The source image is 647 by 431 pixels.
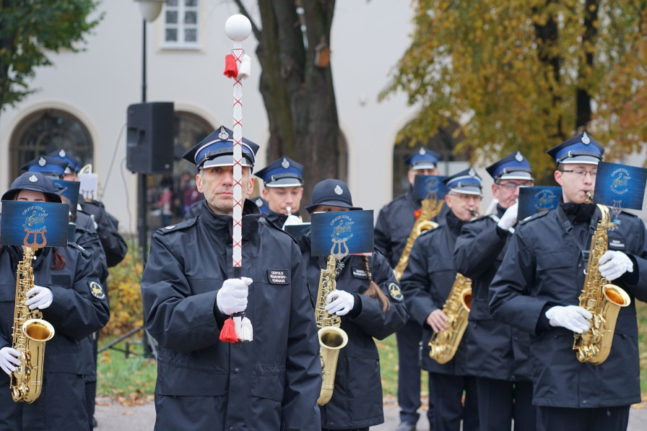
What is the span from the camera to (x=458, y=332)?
24.4 ft

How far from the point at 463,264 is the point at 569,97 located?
11.4 meters

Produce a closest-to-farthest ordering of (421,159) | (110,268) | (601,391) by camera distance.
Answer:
(601,391) < (421,159) < (110,268)

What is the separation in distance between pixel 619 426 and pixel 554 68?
39.4 ft

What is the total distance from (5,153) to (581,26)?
1856cm

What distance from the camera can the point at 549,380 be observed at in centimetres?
531

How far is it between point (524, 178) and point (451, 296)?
3.61 ft

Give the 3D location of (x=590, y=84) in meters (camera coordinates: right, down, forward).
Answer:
(4.55, -2.24, 16.51)

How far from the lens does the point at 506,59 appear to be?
15.7 meters

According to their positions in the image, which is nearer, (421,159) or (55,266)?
(55,266)

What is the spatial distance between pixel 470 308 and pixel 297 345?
132 inches

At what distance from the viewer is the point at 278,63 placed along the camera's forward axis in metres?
13.4

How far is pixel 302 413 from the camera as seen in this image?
4034 mm

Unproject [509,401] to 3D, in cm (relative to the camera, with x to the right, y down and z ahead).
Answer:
(134, 134, 700)

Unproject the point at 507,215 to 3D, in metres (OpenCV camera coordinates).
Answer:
(1.24, 0.00, 6.53)

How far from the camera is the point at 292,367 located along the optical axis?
4.12 metres

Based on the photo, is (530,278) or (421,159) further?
(421,159)

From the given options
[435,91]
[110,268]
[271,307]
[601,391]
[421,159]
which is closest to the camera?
[271,307]

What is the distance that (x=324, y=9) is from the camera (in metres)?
12.7

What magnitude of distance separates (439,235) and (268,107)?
6112 mm

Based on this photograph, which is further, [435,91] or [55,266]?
[435,91]

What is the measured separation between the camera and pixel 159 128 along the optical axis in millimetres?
11587

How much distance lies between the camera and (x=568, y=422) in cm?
534
